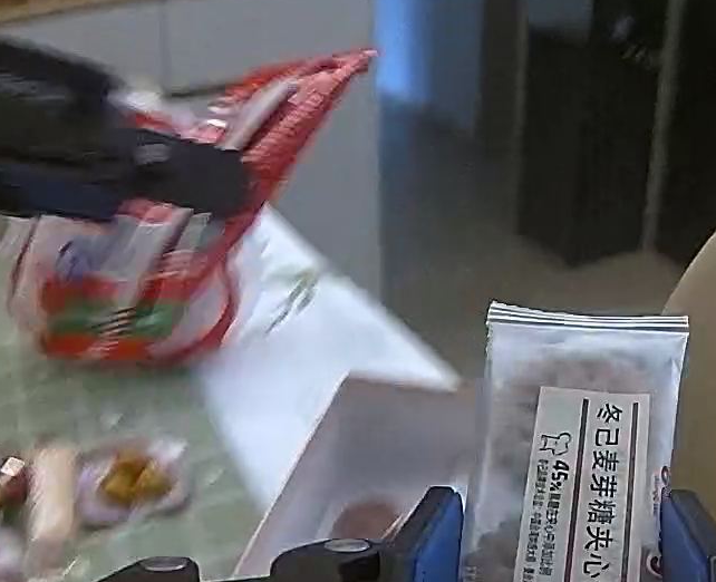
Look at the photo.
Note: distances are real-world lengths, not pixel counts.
Query: From the spot at [162, 185], how far is the spot at [431, 192]?
Result: 9.1 ft.
Query: From the spot at [367, 0], how far is the spot at [37, 5]?
Result: 2.2 ft.
Query: From the spot at [220, 42], how far is the spot at [235, 35]?
Result: 0.1 ft.
Query: As seen in the photo, which lies farther from the camera: the spot at [235, 35] or the spot at [162, 185]?
Result: The spot at [235, 35].
Query: Depth estimate for the spot at [37, 5], please.
Result: 4.7 ft.
Query: Report the depth value at the spot at [431, 192].
Result: 9.9 ft.
Query: The spot at [151, 333] vs the spot at [220, 42]: is the first one farther from the camera?
Result: No.
Query: Give the depth of the spot at [367, 0] relative to the camera.
Result: 5.3 ft.
